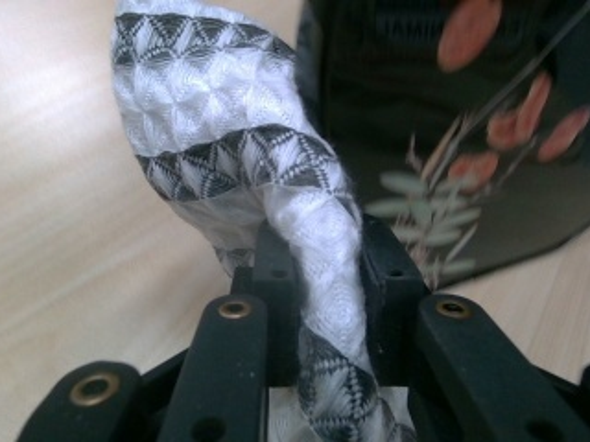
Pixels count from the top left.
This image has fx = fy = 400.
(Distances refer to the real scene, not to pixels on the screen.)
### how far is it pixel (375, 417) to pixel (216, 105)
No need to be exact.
7 centimetres

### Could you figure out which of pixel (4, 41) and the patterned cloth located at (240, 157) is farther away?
pixel (4, 41)

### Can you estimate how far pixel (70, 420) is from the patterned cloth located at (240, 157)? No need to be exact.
6 centimetres

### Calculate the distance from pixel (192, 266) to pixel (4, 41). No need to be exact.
20 centimetres

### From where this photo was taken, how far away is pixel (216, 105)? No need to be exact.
9 centimetres

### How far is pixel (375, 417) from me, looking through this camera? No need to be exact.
7 centimetres

